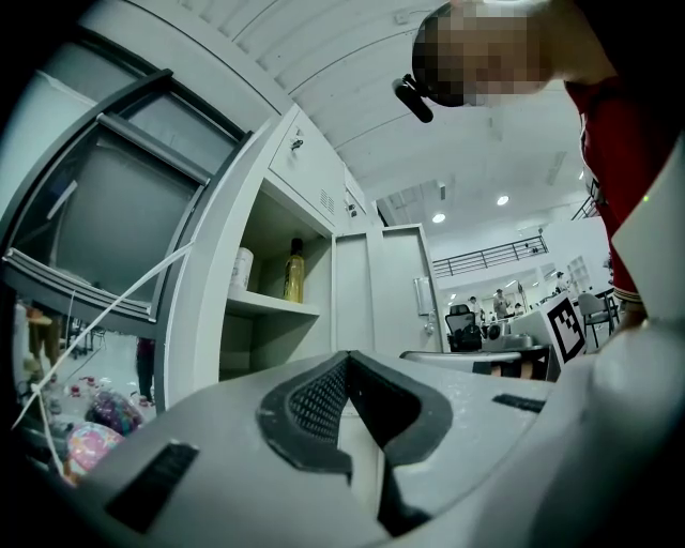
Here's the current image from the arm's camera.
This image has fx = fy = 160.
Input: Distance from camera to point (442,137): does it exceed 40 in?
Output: yep
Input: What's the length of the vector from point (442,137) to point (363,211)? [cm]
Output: It comes to 165.6 cm.
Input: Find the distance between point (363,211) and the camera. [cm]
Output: Depth: 77.8 cm.
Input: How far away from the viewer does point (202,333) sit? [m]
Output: It's 0.147 m away.
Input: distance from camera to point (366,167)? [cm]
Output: The camera is 177.5 cm from point (366,167).
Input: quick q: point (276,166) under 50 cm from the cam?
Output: yep
